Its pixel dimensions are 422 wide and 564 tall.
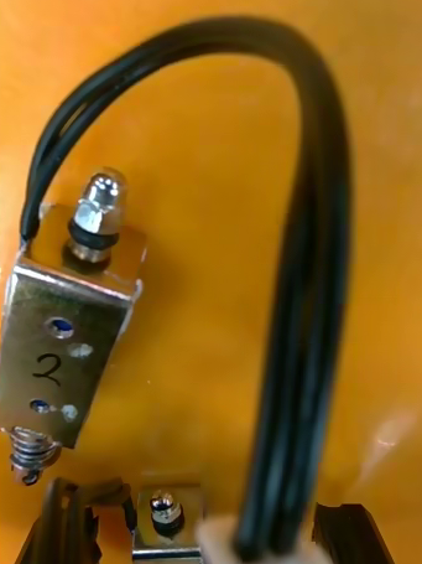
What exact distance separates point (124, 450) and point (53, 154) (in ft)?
0.201

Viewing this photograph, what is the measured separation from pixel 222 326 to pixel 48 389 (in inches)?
1.08

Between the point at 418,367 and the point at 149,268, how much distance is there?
4.8 centimetres

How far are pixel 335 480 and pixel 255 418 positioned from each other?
2.6 centimetres

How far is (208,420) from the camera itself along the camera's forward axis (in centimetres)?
8.8

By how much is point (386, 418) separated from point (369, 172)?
0.048 m

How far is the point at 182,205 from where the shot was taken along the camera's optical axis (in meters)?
0.065

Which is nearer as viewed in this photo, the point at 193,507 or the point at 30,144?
the point at 30,144

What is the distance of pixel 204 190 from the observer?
63 millimetres

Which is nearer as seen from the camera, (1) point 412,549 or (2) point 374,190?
(2) point 374,190

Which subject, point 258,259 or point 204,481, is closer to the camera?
point 258,259

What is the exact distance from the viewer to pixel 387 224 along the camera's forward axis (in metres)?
0.066

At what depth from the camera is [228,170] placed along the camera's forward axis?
0.062 metres

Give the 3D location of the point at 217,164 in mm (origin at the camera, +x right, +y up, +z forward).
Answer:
(1, 15, 62)

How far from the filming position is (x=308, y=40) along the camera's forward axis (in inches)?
2.12

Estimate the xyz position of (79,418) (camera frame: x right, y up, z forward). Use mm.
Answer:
(-18, -19, 66)

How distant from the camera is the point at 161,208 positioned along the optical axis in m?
0.065

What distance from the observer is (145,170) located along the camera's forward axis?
2.43 inches

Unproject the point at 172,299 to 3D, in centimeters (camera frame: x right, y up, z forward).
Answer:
(-0.6, -0.3, 7.3)

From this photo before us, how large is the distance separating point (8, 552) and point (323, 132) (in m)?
0.116

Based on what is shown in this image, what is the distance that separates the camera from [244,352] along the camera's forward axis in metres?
0.079
